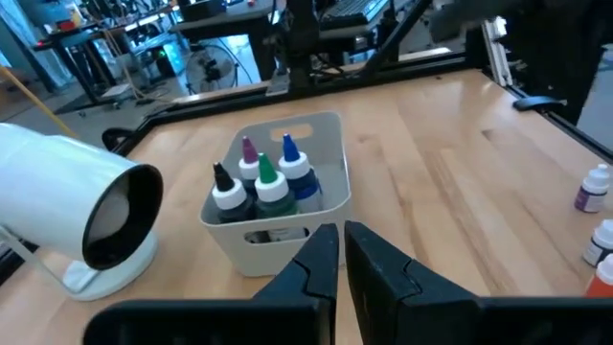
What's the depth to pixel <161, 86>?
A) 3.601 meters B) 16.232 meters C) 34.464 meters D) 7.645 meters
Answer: A
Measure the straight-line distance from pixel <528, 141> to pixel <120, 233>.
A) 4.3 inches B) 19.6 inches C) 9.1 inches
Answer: B
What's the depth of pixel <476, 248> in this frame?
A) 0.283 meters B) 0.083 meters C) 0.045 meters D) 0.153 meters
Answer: A
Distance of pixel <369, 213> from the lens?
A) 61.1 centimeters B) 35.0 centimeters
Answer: B
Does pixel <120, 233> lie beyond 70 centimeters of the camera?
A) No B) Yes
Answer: A
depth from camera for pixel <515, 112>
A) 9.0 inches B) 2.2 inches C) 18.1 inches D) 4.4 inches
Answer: C
